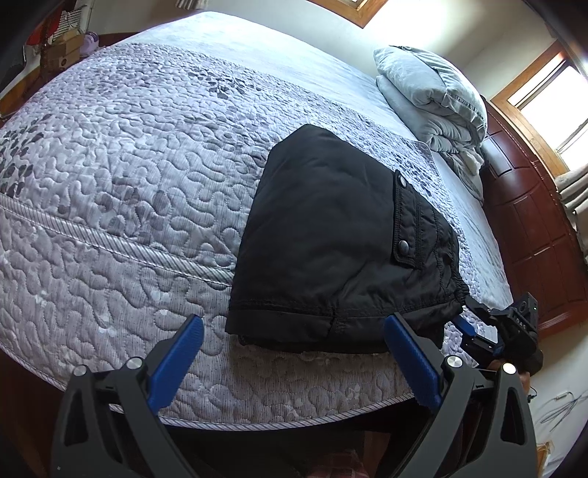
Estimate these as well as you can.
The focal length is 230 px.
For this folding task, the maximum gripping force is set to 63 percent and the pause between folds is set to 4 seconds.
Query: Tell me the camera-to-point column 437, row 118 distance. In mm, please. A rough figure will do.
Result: 815mm
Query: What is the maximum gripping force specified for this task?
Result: The maximum gripping force is specified as 63 percent.
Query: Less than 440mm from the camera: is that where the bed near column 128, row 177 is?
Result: yes
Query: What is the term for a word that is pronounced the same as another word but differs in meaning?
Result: Such a word is called a homophone.
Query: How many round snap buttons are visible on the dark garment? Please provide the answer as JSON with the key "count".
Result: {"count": 2}
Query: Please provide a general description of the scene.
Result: The photograph shows a bedroom in which a dark garment lies folded on a bed covered with a light grey quilted spread. Rumpled pale bedding rests near a dark reddish-brown headboard, and windows with wooden frames are partly visible beyond it. Robotic gripper fingers with blue pads extend into the foreground, and another gripper is visible on the right.
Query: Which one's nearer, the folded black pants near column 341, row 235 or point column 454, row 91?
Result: the folded black pants near column 341, row 235
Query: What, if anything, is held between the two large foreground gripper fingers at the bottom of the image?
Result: The two foreground fingers are spread open and hold nothing between them.
